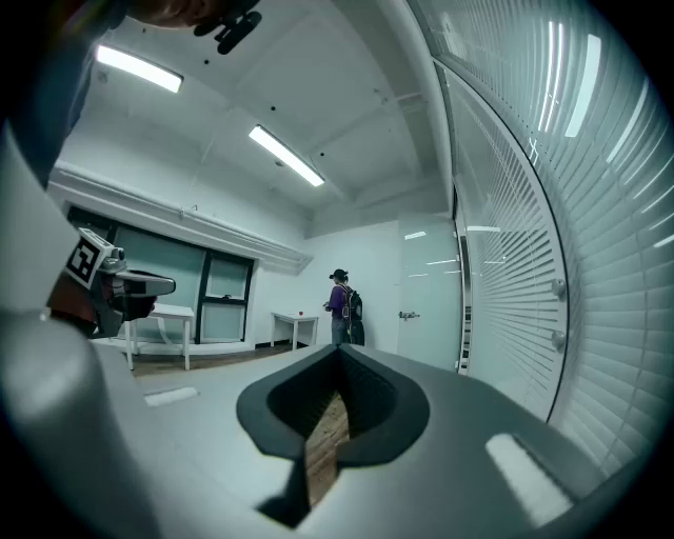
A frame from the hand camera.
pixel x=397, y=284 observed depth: 2.370 m
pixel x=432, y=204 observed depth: 2.270 m
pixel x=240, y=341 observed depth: 2.768 m
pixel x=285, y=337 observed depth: 3.327 m
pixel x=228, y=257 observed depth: 2.648 m
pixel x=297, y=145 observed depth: 2.101 m
